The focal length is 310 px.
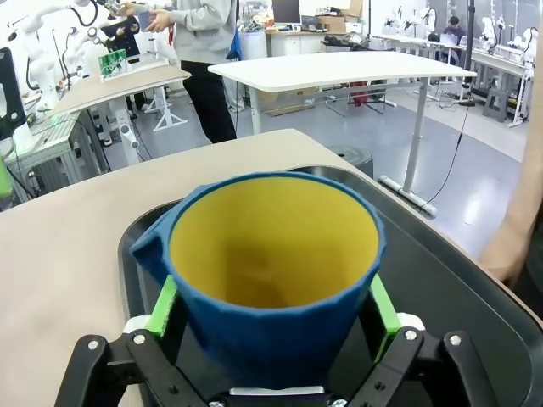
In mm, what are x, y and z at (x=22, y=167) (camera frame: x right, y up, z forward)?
(-1059, 188, 980)

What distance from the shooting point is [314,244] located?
0.137m

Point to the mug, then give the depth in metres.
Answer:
[271, 263], 0.148 metres

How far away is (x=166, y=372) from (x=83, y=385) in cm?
2.7

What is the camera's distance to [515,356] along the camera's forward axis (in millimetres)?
155

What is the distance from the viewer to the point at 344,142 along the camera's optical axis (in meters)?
2.543

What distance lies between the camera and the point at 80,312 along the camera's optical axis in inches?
8.54

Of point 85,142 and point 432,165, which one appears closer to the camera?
point 85,142

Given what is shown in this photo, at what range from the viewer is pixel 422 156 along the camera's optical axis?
7.435 ft

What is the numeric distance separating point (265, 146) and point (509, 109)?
4699mm

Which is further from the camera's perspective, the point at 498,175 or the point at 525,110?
the point at 525,110

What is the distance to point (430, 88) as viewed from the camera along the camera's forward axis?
383.8cm

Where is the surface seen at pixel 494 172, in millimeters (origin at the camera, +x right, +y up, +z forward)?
(1839, 326, 2056)

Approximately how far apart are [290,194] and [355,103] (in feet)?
11.206

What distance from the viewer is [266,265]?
14.8 centimetres

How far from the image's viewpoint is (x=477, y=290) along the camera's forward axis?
209 millimetres

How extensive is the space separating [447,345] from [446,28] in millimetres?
6116

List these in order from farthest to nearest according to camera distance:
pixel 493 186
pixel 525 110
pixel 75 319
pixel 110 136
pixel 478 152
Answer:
pixel 525 110
pixel 110 136
pixel 478 152
pixel 493 186
pixel 75 319
